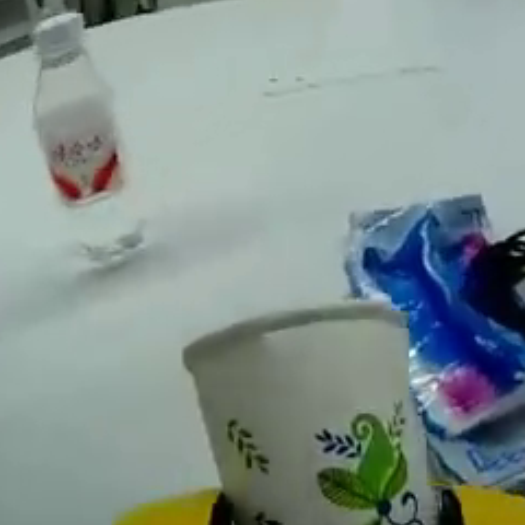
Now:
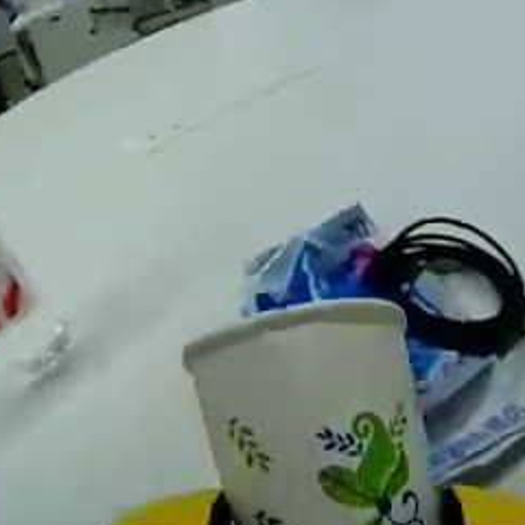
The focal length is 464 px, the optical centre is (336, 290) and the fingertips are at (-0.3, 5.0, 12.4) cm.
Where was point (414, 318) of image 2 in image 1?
[513, 318]
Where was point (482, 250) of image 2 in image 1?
out of view
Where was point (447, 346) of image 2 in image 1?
out of view
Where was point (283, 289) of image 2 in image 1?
[393, 250]
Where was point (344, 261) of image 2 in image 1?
[455, 244]
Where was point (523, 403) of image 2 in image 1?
out of view
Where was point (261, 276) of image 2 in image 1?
[373, 231]
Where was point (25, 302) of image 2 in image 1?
[115, 183]
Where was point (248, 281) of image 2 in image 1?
[354, 233]
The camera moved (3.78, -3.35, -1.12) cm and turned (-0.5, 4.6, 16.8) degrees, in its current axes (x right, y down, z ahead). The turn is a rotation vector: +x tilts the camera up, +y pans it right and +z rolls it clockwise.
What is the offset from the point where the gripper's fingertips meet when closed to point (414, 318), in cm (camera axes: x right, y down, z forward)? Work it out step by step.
In image 1: (513, 318)
Lens distortion: too large to triangulate
Depth ~ 28.1 cm
Right of the camera = (x - centre x) * depth / focal length = (414 - 336) * 28.1 / 464 = 4.7 cm
Down from the camera = (y - centre y) * depth / focal length = (318 - 290) * 28.1 / 464 = 1.7 cm
Offset = (right, down, depth) - fingertips = (4.7, 1.7, 28.1) - (-0.3, 5.0, 12.4) = (5.0, -3.3, 15.7) cm
Would closing now pinch that exact spot? no
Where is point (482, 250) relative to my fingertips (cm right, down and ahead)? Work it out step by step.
In image 1: out of view, so can't triangulate
Depth ~ 33.0 cm
Right of the camera ~ 10.8 cm
Down from the camera ~ -2.9 cm
Offset = (right, down, depth) - fingertips = (10.8, -2.9, 33.0) - (-0.3, 5.0, 12.4) = (11.1, -7.9, 20.6) cm
Would closing now pinch that exact spot? no
